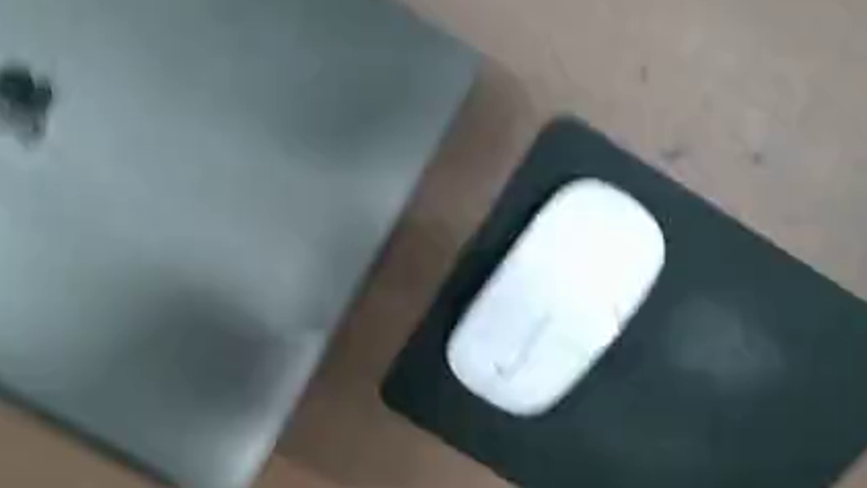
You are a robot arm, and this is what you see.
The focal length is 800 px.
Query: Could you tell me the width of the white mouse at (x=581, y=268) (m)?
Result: 0.058 m
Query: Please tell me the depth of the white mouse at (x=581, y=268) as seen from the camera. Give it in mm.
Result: 336 mm
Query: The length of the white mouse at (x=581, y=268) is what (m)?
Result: 0.108 m
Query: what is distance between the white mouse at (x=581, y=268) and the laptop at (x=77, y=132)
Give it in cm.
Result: 21.0 cm
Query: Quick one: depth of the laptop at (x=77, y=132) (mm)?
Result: 308 mm
